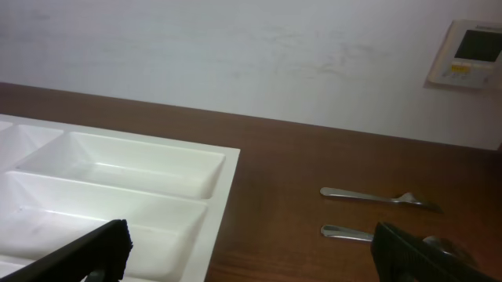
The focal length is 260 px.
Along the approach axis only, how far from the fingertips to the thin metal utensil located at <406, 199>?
That'd be 25.3 centimeters.
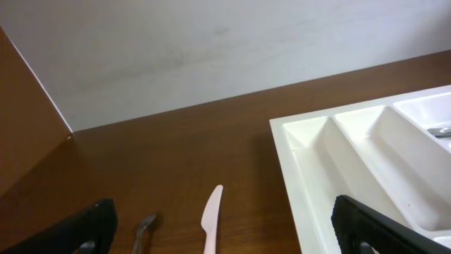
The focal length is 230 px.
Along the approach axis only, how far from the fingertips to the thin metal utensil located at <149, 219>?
That'd be 15.4 centimeters.
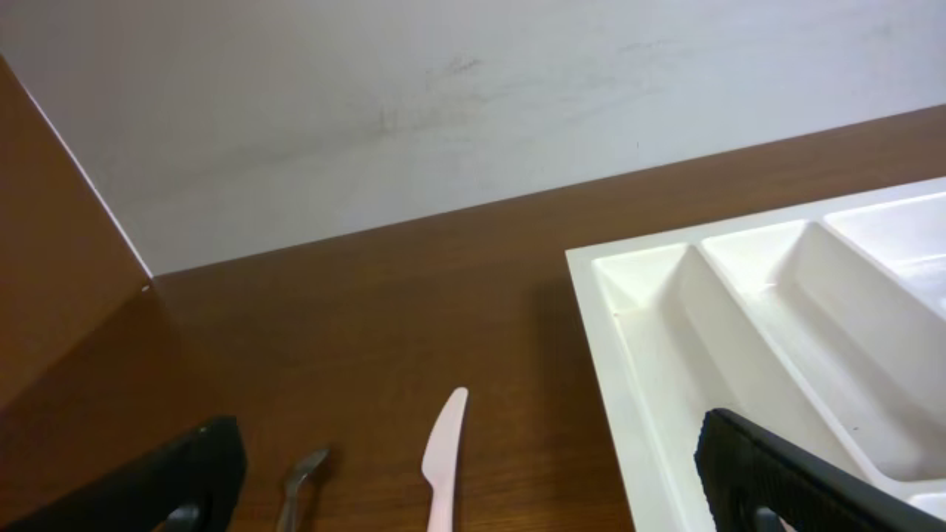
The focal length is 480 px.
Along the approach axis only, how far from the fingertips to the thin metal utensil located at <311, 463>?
That'd be 15.1 centimeters.
